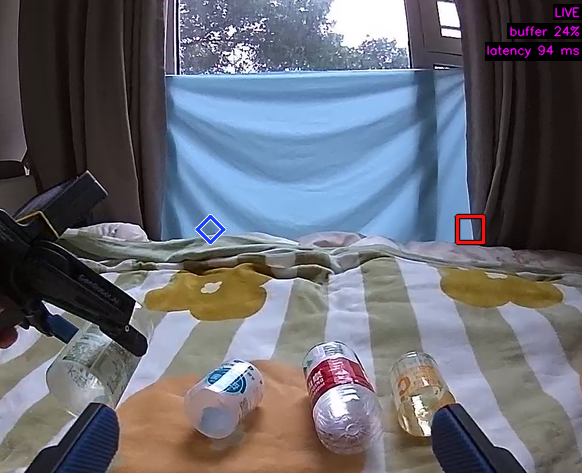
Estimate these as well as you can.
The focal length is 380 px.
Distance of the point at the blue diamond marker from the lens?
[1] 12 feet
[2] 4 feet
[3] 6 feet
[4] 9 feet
2
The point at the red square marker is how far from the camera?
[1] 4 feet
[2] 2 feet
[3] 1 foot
1
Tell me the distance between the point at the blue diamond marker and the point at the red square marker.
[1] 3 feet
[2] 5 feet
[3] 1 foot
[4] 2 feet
1
